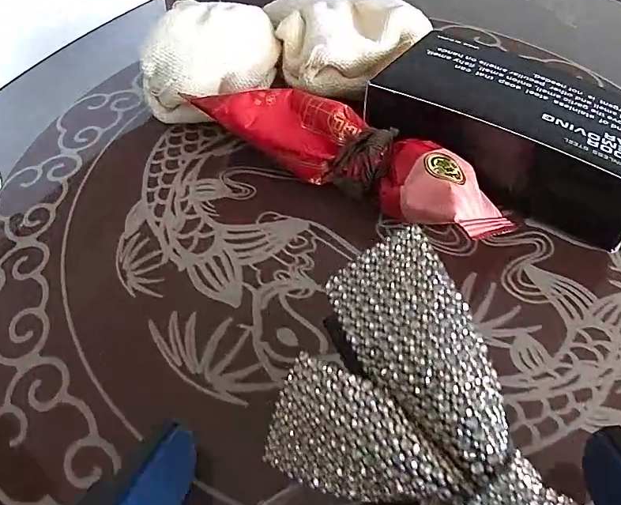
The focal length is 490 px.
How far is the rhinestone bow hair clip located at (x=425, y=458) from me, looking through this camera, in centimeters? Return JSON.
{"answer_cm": 8.1}

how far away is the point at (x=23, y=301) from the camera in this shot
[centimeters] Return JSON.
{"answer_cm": 15.5}

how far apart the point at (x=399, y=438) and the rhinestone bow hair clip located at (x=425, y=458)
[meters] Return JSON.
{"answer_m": 0.006}

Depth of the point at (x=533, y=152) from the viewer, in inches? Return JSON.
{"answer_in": 5.6}

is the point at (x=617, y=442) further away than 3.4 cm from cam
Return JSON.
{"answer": true}

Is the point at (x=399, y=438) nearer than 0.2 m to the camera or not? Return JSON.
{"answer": true}

